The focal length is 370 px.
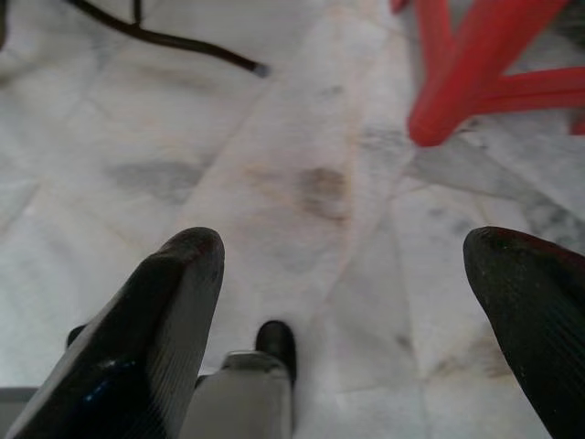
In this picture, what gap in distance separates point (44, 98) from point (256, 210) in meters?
0.573

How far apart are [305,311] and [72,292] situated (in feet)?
1.386

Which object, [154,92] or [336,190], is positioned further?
[154,92]

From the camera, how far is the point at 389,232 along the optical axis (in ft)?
2.146

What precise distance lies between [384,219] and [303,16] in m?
0.489

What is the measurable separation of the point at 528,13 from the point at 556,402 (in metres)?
0.453

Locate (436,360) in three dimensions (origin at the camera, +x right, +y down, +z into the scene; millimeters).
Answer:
(238, 238, 612)

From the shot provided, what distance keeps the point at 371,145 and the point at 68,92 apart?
0.678 m

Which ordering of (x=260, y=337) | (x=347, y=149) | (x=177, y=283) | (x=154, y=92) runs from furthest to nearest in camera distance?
(x=154, y=92) > (x=347, y=149) > (x=260, y=337) > (x=177, y=283)

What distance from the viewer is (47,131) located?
0.798 metres

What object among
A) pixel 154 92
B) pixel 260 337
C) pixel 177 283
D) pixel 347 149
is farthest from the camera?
pixel 154 92

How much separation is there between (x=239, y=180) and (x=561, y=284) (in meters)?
0.649

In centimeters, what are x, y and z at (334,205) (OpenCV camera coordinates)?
(7.5, -2.0, 67.0)

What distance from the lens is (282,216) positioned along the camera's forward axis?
2.202 feet

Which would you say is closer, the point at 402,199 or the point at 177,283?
the point at 177,283

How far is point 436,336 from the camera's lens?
24.35 inches

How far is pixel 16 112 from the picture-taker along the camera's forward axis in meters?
0.823

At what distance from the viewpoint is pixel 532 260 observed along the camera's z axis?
7.3 centimetres

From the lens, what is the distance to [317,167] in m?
0.688

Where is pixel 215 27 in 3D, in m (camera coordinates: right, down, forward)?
(-0.173, -0.422, 0.824)

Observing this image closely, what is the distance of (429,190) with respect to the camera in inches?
26.07

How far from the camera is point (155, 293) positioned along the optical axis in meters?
0.065

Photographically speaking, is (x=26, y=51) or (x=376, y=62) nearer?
(x=376, y=62)
